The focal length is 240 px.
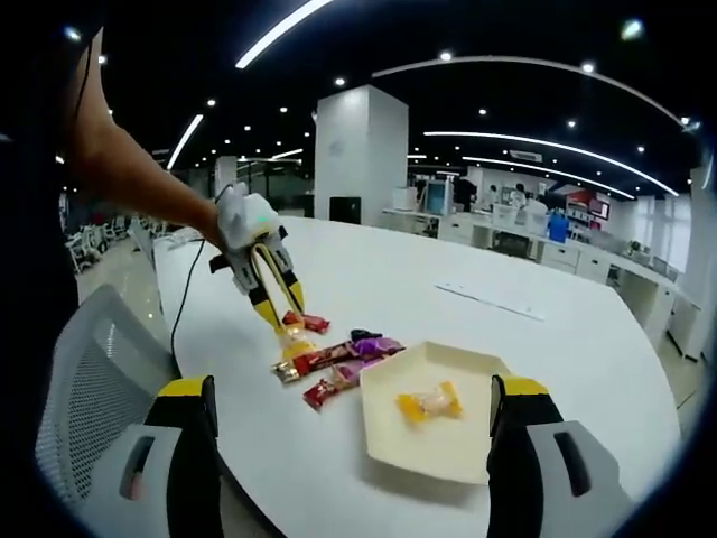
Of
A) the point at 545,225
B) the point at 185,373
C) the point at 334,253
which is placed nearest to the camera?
the point at 185,373

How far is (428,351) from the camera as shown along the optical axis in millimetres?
315

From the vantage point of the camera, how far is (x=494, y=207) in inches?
79.95

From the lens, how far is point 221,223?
0.871 ft

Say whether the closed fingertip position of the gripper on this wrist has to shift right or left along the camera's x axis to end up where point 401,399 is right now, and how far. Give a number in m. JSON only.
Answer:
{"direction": "right", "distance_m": 0.043}

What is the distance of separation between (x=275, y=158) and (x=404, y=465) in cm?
637.1

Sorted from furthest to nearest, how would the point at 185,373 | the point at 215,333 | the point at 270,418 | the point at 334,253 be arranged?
the point at 334,253 → the point at 215,333 → the point at 185,373 → the point at 270,418

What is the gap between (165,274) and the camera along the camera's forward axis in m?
0.619

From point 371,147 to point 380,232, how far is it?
1.957m

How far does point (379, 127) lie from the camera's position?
2.699m

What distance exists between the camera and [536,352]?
31.4 cm

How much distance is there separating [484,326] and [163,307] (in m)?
0.711

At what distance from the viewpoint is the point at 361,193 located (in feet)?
9.455

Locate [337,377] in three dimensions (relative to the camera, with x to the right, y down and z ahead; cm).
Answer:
(-2.1, 13.2, 28.2)

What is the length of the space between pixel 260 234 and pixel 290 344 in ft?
0.561

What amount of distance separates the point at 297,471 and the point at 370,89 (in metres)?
3.422

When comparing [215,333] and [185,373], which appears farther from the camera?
[215,333]

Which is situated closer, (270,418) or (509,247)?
(270,418)

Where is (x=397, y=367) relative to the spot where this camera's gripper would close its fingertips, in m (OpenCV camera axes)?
(0.044, 0.066, 0.159)

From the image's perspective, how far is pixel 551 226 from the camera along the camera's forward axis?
171.6 cm

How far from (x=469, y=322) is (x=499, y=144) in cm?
601.0

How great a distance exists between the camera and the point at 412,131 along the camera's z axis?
4585 millimetres

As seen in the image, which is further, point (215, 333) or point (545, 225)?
point (545, 225)

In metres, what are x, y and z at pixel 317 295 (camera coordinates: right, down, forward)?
(-0.084, 0.049, 0.534)

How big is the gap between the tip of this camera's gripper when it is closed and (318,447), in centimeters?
14.4

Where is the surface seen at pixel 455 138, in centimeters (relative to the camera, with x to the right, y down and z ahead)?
(240.1, -321.7, 457.4)

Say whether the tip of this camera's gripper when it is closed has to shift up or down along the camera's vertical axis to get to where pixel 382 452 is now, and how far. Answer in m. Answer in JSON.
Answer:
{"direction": "down", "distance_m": 0.111}
